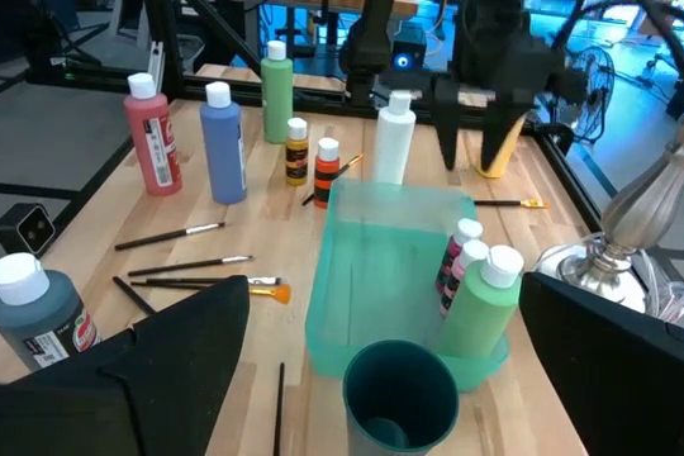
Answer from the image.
Is pulling the purple bottle near (219, 109) to the left in the photo a way to move it away from the pink paint bottle near (469, 227)?
Answer:
yes
If you crop this photo from the top edge downward, is the purple bottle near (219, 109) the last of the two to be cut away, compared with the pink paint bottle near (469, 227)?
Answer:
no
If we keep only the pixel columns to the right of the purple bottle near (219, 109)'s center, is the pink paint bottle near (469, 227)'s center kept?
Answer:
yes
Scanning upward from the bottom edge of the image, which of the pink paint bottle near (469, 227) or the purple bottle near (219, 109) do you hit first?
Answer:
the pink paint bottle
